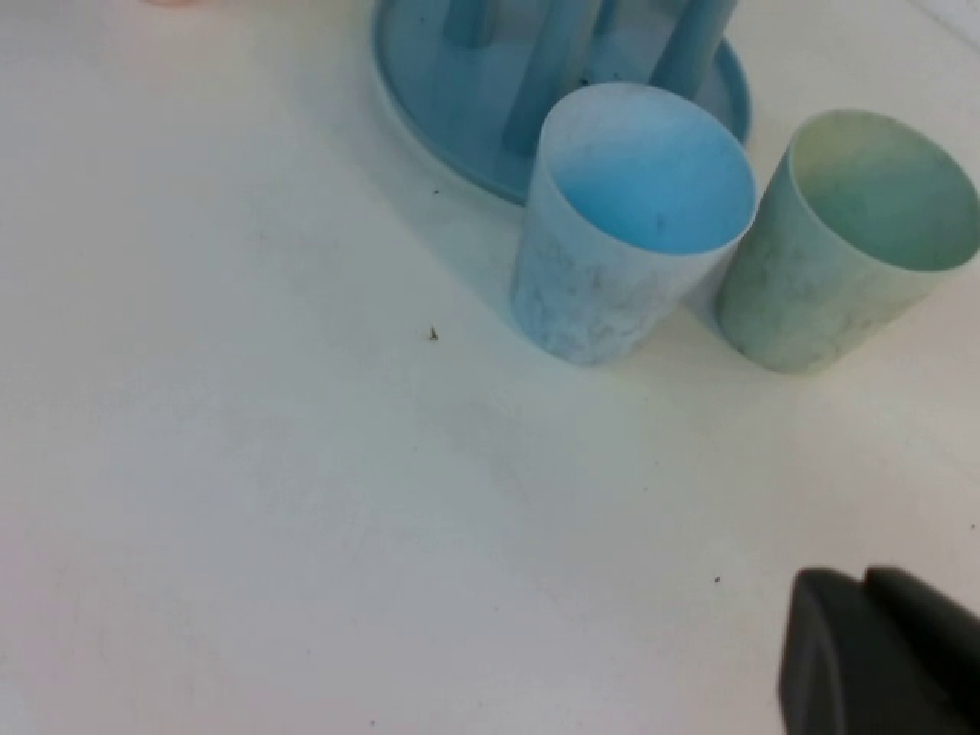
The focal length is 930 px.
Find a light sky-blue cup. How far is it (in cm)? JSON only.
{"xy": [640, 199], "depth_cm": 36.8}
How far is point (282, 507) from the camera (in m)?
0.32
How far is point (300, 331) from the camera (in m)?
0.35
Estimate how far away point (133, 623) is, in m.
0.29
